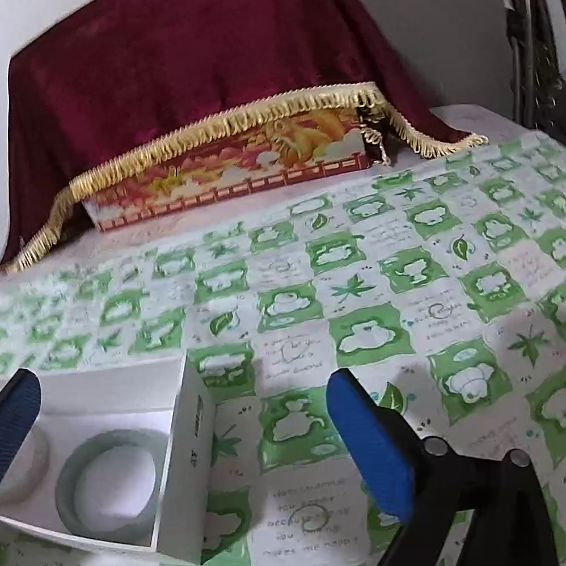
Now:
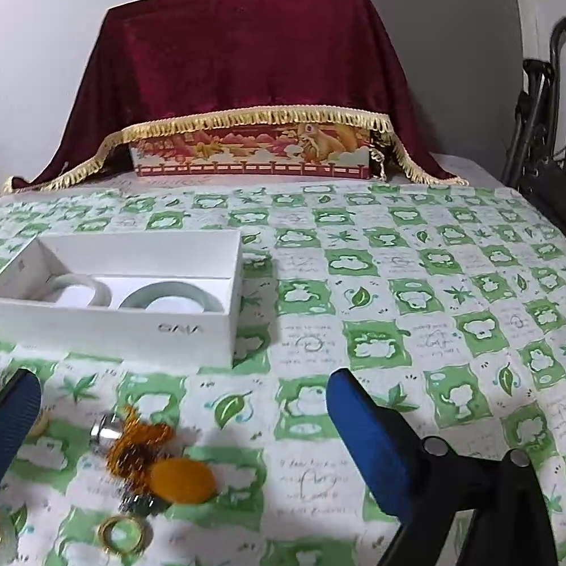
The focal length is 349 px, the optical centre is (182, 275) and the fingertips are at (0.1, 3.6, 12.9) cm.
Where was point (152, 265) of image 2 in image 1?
[93, 404]
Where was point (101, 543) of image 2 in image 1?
out of view
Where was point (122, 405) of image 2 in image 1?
out of view
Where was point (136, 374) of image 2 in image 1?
out of view
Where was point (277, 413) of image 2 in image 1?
out of view
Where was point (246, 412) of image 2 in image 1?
out of view
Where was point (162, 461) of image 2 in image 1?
out of view
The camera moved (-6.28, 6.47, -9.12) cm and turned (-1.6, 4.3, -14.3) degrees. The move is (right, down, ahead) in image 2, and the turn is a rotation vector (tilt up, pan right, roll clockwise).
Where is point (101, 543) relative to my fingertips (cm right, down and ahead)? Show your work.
Match in image 1: out of view, so can't triangulate
Depth ≈ 12.2 cm
Right of the camera ≈ -3.7 cm
Down from the camera ≈ 12.3 cm
From the fingertips = (right, down, depth) - fingertips = (-3.7, 12.3, 12.2) - (0.1, 3.6, 12.9) = (-3.8, 8.7, -0.7) cm
If I closed now, would that point be between the fingertips? no
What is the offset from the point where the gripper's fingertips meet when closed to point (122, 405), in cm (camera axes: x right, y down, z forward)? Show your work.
Match in image 1: out of view, so can't triangulate
Depth ≈ 19.3 cm
Right of the camera ≈ -3.5 cm
Down from the camera ≈ 7.7 cm
From the fingertips = (right, down, depth) - fingertips = (-3.5, 7.7, 19.3) - (0.1, 3.6, 12.9) = (-3.6, 4.1, 6.4) cm
If I closed now, would that point be between the fingertips? no
